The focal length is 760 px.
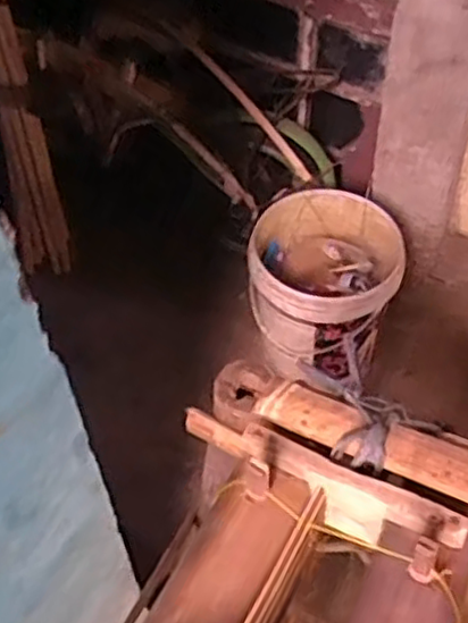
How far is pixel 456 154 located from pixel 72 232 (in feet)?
3.072

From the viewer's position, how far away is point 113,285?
1.947 m

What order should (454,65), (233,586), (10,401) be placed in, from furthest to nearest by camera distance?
1. (454,65)
2. (10,401)
3. (233,586)

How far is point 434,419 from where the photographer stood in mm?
1719

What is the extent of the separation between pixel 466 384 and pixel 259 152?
73.1 centimetres

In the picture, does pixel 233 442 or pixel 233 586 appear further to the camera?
pixel 233 442

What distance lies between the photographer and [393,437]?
59.8 centimetres

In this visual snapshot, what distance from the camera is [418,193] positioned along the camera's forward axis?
1.669 metres

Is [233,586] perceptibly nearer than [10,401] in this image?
Yes

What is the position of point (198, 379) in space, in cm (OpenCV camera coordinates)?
(-8.9, 17.6, 198.5)

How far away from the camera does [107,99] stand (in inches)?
68.23

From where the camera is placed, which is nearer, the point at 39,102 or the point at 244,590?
the point at 244,590

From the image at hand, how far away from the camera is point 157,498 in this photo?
194.7 cm

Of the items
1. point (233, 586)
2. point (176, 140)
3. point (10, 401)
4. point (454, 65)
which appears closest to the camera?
point (233, 586)

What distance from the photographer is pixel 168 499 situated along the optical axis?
1966mm

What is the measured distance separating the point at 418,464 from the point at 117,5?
1.375 metres

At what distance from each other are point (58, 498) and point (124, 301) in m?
1.119

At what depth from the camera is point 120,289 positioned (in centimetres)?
195.1

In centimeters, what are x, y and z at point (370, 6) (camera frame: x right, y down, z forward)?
(27.1, -60.6, 146.3)

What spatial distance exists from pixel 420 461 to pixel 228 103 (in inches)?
48.79

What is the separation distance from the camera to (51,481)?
0.842 meters

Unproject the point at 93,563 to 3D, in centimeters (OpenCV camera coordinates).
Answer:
(-17.5, 32.0, 99.7)

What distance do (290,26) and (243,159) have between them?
348mm
